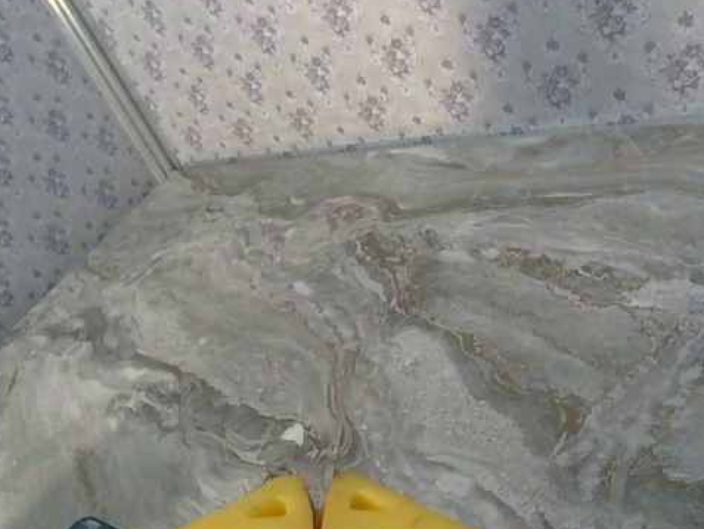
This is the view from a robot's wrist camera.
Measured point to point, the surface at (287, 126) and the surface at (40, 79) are 0.374 m apart.
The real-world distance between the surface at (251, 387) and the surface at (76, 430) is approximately 0.192 m.
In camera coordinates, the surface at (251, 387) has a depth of 0.499 m.
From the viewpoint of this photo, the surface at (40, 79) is 0.831 m away.
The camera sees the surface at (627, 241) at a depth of 0.478 m.
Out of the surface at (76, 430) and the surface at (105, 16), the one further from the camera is the surface at (105, 16).
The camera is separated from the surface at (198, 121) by 0.924 m.
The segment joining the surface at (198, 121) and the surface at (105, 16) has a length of 0.201 m.
